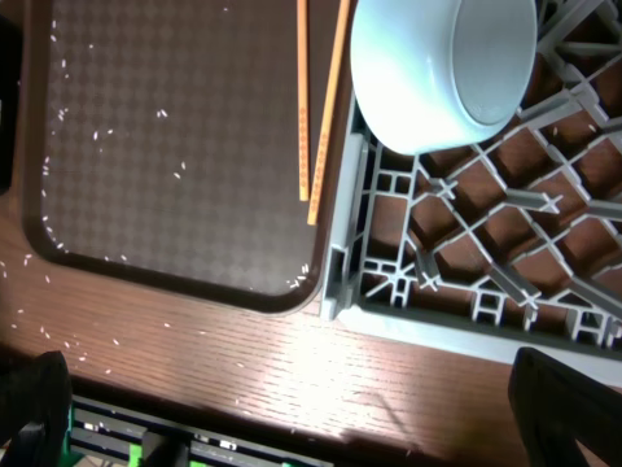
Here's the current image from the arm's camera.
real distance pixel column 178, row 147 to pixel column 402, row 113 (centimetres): 21.5
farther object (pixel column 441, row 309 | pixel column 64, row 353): pixel column 64, row 353
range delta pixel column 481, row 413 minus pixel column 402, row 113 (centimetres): 11.9
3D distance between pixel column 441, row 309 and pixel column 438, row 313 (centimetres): 0.4
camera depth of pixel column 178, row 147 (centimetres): 35.8
